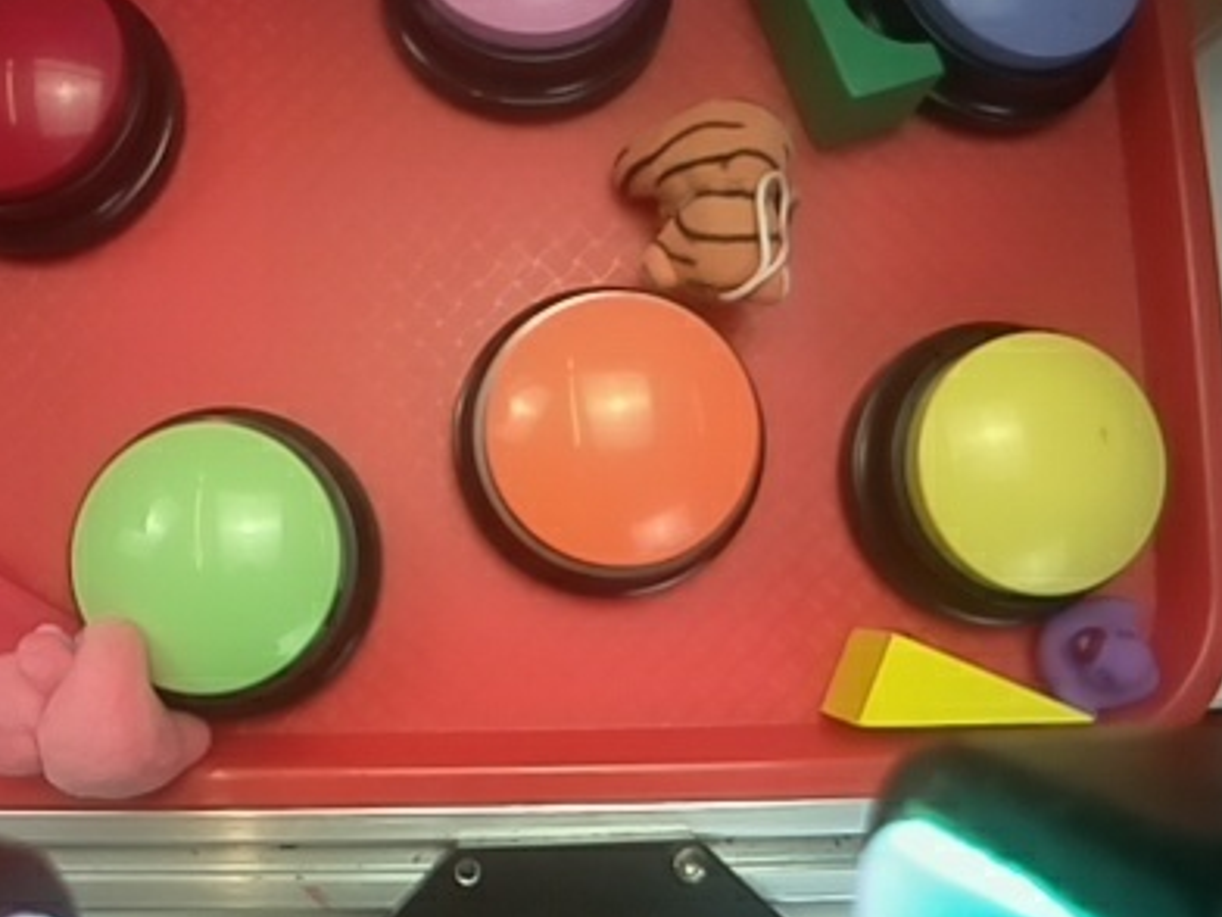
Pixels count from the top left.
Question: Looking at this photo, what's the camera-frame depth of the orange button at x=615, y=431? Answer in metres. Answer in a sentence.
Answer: Along the camera's viewing axis, the orange button at x=615, y=431 is 0.264 metres out.

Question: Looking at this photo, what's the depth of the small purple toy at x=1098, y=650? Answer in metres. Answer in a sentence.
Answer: Along the camera's viewing axis, the small purple toy at x=1098, y=650 is 0.287 metres out.

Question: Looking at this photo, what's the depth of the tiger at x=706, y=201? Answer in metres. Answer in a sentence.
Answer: Along the camera's viewing axis, the tiger at x=706, y=201 is 0.270 metres out.

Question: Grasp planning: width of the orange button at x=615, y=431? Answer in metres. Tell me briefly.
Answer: The orange button at x=615, y=431 has a width of 0.079 metres.

